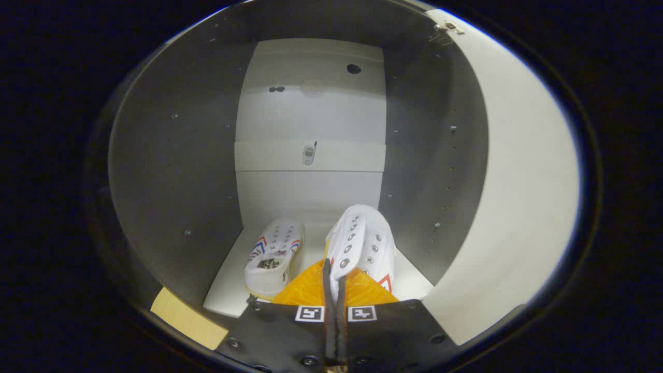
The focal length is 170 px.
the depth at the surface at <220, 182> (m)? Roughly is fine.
Approx. 0.26 m.

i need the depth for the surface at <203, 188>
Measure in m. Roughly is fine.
Approx. 0.20 m.

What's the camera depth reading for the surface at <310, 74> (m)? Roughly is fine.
Approx. 0.30 m.

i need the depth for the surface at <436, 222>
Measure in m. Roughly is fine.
Approx. 0.21 m.

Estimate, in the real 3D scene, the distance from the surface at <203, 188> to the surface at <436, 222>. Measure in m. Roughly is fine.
Approx. 0.35 m.

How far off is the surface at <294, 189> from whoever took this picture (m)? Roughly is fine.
Approx. 0.37 m.

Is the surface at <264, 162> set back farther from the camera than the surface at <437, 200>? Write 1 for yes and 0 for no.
1

